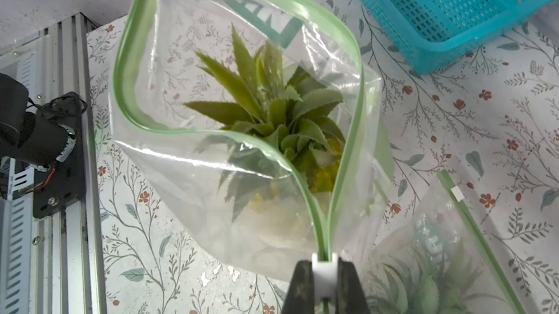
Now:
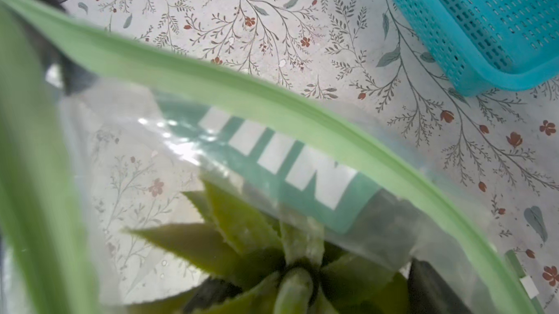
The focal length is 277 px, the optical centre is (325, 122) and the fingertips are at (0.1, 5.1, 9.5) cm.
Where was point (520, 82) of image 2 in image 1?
[442, 47]
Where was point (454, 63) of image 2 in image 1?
[407, 45]
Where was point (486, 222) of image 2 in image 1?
[435, 164]
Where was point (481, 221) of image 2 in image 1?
[432, 164]
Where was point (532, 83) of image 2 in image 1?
[450, 47]
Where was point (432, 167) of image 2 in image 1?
[395, 126]
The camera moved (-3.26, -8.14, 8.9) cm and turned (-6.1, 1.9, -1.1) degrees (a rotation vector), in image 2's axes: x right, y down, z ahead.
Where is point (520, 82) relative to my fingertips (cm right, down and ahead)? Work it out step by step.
Match in image 1: (442, 47)
Lens distortion: small
Without the rotation = (442, 47) rotated by (6.1, -1.9, 1.1) degrees = (437, 18)
Shift in x = 437 − 520 = -83 px
Pixels from centre = 437 − 325 = 112 px
Depth = (focal length × move right − pixels from centre × move ahead) ÷ shift = (277 × (-3.26) − 112 × 8.9) ÷ (-83) = (-903.02 − 996.8) ÷ (-83) = -1899.82 ÷ (-83) = 22.9 cm
Right of the camera ≈ 16.2 cm
Down from the camera ≈ -3.0 cm
Offset = (right, down, depth) − fingertips = (16.2, -3.0, 22.9) − (0.1, 5.1, 9.5) = (16.1, -8.1, 13.4) cm
Would the fingertips close on that exact spot? no
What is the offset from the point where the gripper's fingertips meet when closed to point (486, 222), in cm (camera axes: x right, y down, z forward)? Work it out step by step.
Match in image 1: (435, 164)
Lens distortion: small
Without the rotation = (435, 164) rotated by (6.1, -1.9, 1.1) degrees = (423, 136)
Shift in y = 136 − 222 = -86 px
Pixels from centre = 136 − 122 = 14 px
Depth = (focal length × move down − pixels from centre × move ahead) ÷ shift = (277 × (-8.14) − 14 × 8.9) ÷ (-86) = (-2254.78 − 124.6) ÷ (-86) = -2379.38 ÷ (-86) = 27.7 cm
Right of the camera ≈ 16.2 cm
Down from the camera ≈ 9.4 cm
Offset = (right, down, depth) − fingertips = (16.2, 9.4, 27.7) − (0.1, 5.1, 9.5) = (16.1, 4.3, 18.2) cm
Would the fingertips close on that exact spot? no
